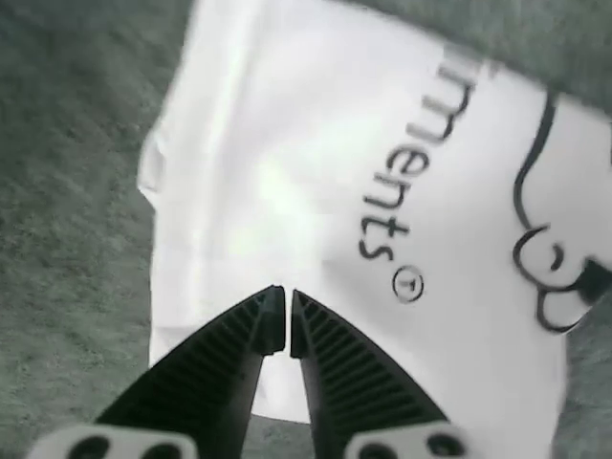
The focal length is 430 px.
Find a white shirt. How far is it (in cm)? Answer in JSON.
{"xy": [316, 172], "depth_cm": 15.0}
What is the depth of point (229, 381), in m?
0.092
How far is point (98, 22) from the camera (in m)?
0.138
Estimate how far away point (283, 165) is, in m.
0.149
